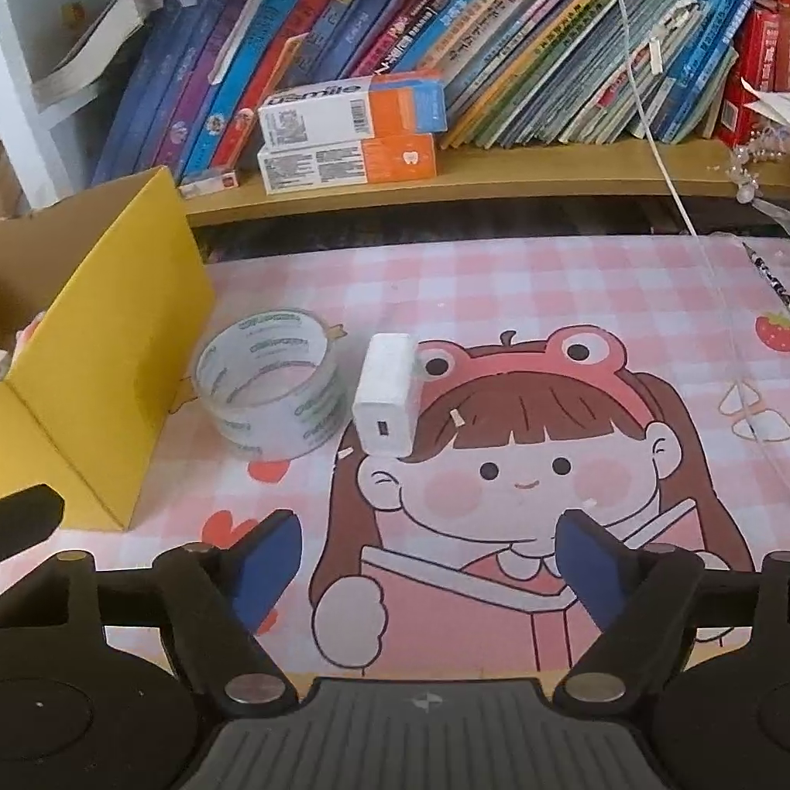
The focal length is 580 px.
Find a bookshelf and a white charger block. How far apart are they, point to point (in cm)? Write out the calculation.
Bookshelf: at (444, 177), depth ~ 45.5 cm
White charger block: at (383, 394), depth ~ 28.6 cm
Offset in the image plane ~ 17.9 cm
Depth offset = 45.5 - 28.6 = 16.9 cm
Straight-line distance = sqrt(offset in the image plane**2 + depth offset**2) = sqrt(17.9**2 + 16.9**2) = 24.6 cm
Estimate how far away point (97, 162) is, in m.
0.509
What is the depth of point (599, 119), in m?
0.464
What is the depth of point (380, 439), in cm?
30.0
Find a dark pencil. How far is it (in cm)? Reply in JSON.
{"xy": [784, 297], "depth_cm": 36.2}
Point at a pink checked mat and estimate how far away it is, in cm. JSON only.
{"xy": [599, 301], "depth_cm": 38.4}
